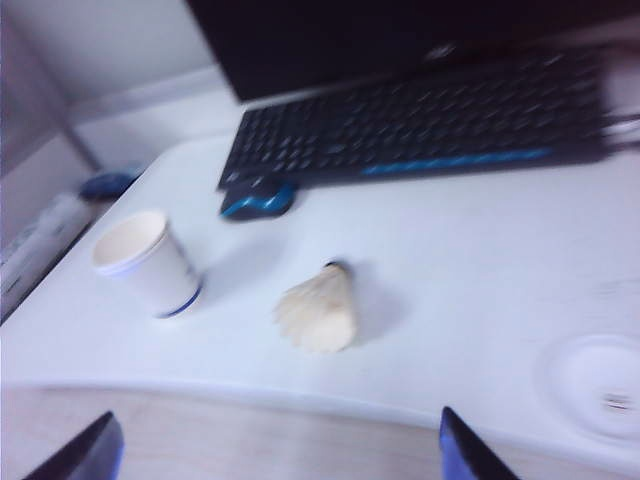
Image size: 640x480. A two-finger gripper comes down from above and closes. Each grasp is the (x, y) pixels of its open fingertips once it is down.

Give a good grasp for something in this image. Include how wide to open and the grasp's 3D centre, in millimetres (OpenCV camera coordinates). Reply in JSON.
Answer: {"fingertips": [[237, 181], [244, 229]], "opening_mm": 81, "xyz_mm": [-100, -40, 535]}

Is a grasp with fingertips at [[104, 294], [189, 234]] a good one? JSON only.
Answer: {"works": true}

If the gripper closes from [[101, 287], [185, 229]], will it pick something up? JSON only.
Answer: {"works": true}

